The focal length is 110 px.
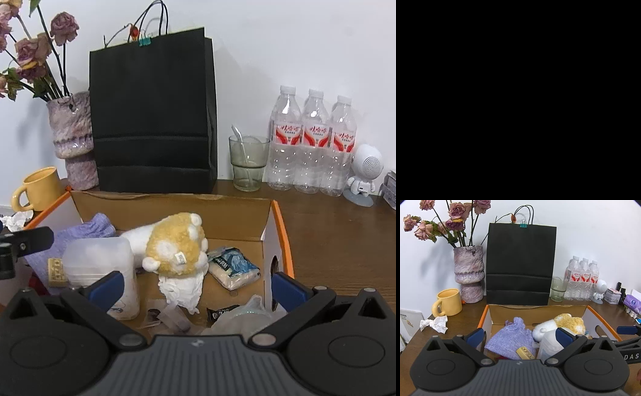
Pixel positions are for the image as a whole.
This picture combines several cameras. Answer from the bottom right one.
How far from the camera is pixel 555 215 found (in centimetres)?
40.3

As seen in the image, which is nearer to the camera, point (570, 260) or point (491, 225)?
point (491, 225)

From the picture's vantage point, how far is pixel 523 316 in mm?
335

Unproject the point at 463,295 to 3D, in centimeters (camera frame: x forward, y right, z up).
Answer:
(44.7, -24.7, 2.3)

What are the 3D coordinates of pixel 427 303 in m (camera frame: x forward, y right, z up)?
(0.571, -0.618, -0.017)

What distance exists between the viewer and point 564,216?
0.404 m

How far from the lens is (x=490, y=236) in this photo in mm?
353

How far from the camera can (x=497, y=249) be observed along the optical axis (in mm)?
376

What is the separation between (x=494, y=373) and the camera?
4.9cm

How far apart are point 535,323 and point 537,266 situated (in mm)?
207

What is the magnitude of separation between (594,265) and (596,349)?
58.6 centimetres

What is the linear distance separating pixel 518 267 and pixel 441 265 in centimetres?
43.4

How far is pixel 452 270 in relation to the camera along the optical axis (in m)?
0.497

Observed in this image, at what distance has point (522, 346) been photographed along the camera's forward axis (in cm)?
20.7

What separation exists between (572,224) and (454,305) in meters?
0.644

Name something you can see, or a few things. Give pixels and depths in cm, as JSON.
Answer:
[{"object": "mug", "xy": [448, 302], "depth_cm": 34.1}, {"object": "tissue", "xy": [435, 324], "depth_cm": 28.7}, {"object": "pouch", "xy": [512, 341], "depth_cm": 21.2}, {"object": "box", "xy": [482, 319], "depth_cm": 24.8}, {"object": "worktop", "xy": [460, 325], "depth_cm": 32.8}]

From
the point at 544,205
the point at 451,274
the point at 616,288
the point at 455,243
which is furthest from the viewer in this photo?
the point at 616,288

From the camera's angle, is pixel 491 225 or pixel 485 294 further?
pixel 485 294
